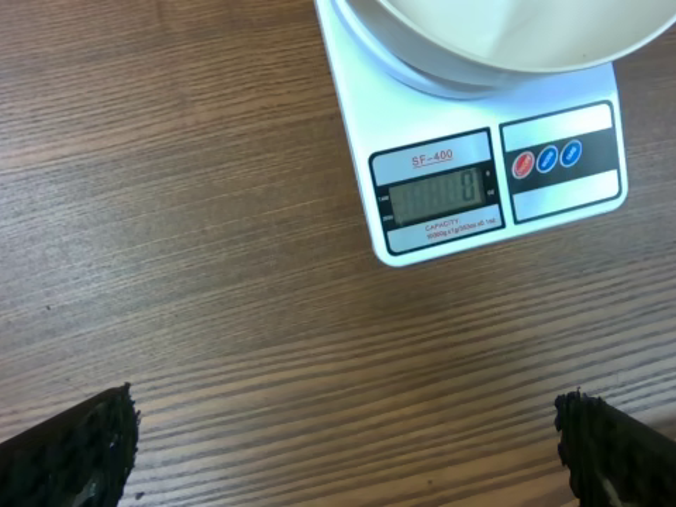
Which way must you shift to be aligned with the display: left or right?
=> Right.
From the jaws, how far left or right is the scale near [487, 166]?
=> Right 2.7 in.
How deep is the display relative to the fingertips, in the gripper's pointing direction?
=> Approx. 6.4 in.
How far away along the pointing direction is the scale from the gripper fingertips?
=> Approx. 6.7 in.
